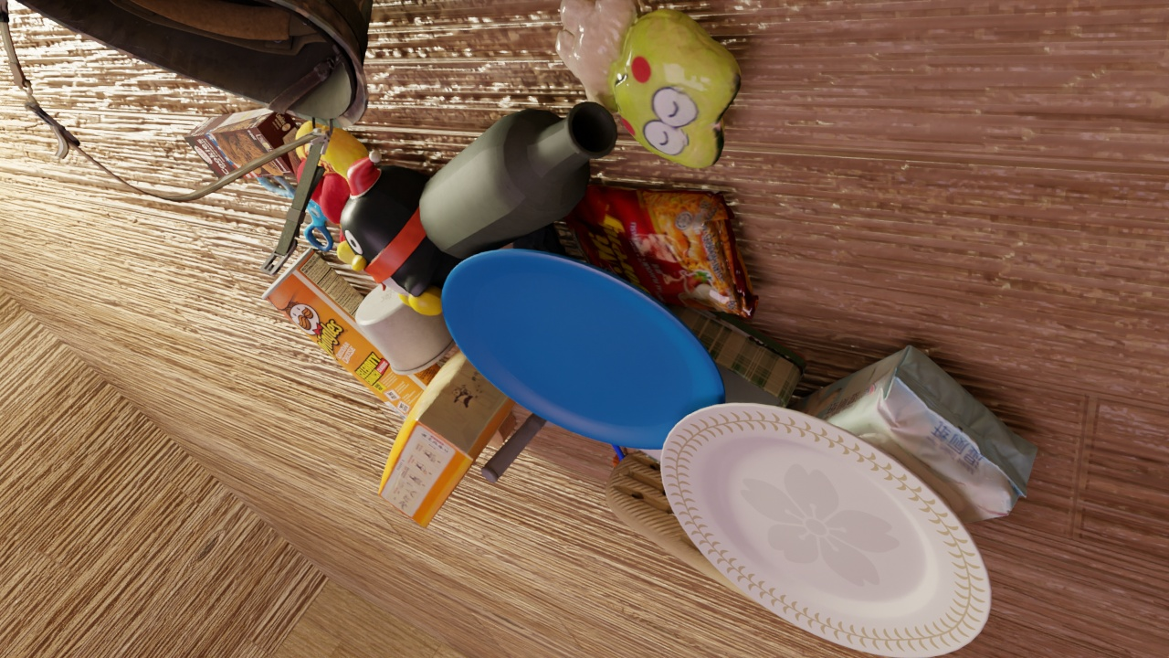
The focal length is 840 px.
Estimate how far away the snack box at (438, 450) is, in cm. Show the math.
Edge pixels: (485, 378), (391, 504)
Actual size ~ 15.6 cm
Size in the image = sqrt((485 - 391)**2 + (504 - 378)**2) = 157 px
Distance = focal length * actual size / size in the image = 840 * 15.6 / 157 = 83.5 cm
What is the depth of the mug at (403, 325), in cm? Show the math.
Edge pixels: (373, 288), (437, 362)
Actual size ~ 9.6 cm
Size in the image = sqrt((437 - 373)**2 + (362 - 288)**2) = 98 px
Distance = focal length * actual size / size in the image = 840 * 9.6 / 98 = 82.3 cm
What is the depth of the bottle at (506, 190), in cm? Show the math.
Edge pixels: (421, 223), (617, 125)
Actual size ~ 14.2 cm
Size in the image = sqrt((617 - 421)**2 + (223 - 125)**2) = 219 px
Distance = focal length * actual size / size in the image = 840 * 14.2 / 219 = 54.5 cm
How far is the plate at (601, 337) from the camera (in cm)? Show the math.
Edge pixels: (453, 268), (705, 407)
Actual size ~ 21.4 cm
Size in the image = sqrt((705 - 453)**2 + (407 - 268)**2) = 288 px
Distance = focal length * actual size / size in the image = 840 * 21.4 / 288 = 62.4 cm
